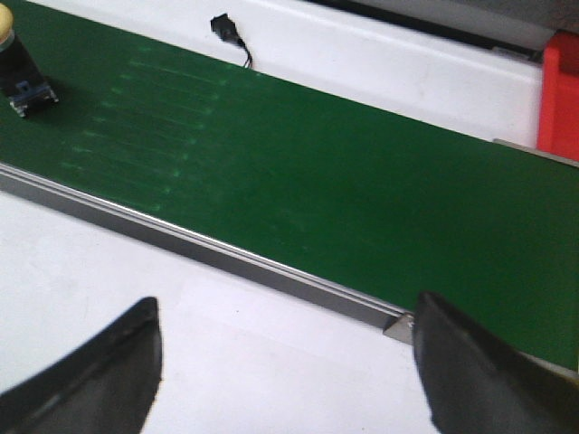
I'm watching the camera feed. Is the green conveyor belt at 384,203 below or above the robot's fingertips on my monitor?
above
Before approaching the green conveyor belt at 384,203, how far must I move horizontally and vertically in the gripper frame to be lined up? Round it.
0.07 meters to the right / 0.04 meters down
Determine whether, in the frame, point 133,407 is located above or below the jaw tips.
below
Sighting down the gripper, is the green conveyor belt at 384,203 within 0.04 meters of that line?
nope
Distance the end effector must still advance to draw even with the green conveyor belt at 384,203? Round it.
0.20 meters
